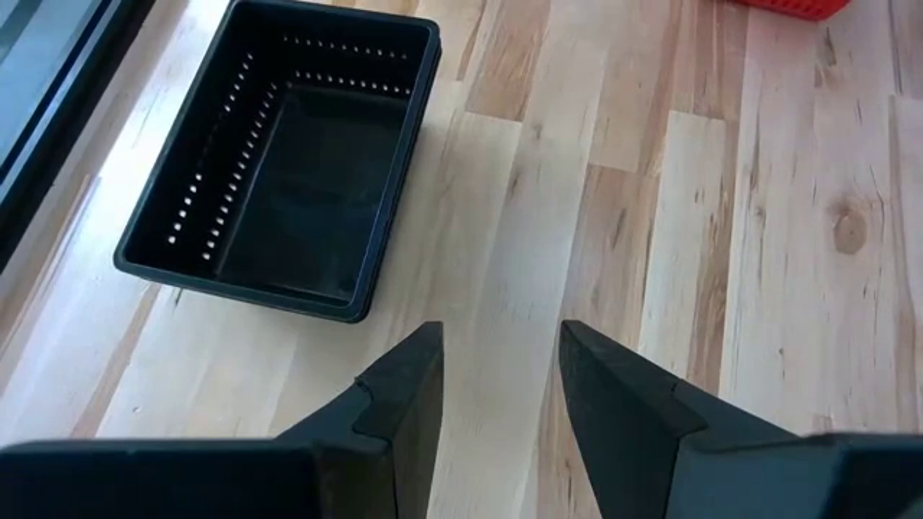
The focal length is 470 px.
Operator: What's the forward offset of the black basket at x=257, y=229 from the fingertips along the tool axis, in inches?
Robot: Something like 6.4 inches.
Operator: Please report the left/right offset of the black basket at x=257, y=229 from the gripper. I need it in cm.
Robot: Roughly 13.1 centimeters to the left.
